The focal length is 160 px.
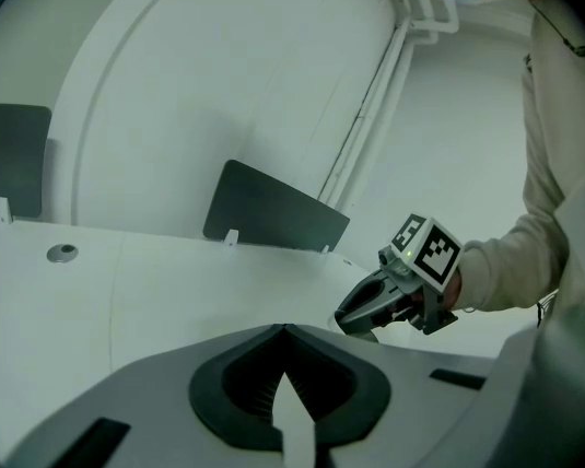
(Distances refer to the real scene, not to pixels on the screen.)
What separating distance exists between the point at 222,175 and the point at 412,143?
1184 mm

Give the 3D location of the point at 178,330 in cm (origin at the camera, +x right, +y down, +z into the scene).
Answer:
(-16.4, 13.9, 18.5)

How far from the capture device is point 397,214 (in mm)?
945

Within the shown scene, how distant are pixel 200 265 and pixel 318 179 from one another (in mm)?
733

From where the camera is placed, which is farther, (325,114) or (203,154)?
(325,114)

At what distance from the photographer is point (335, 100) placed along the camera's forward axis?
0.692m

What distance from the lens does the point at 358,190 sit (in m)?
1.000

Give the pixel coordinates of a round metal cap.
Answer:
(62, 254)

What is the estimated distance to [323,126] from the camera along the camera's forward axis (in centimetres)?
72.5

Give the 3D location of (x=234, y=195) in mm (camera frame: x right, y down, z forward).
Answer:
(-166, -114, 457)

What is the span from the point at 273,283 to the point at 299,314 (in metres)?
0.114

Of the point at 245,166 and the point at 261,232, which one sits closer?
the point at 245,166

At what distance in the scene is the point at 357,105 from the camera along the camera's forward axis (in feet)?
2.645

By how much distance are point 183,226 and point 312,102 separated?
2.381ft

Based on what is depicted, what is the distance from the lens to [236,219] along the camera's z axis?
50.2 centimetres

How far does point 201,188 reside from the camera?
1.622 ft

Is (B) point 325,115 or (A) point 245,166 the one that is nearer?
(A) point 245,166

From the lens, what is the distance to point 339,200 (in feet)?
3.304
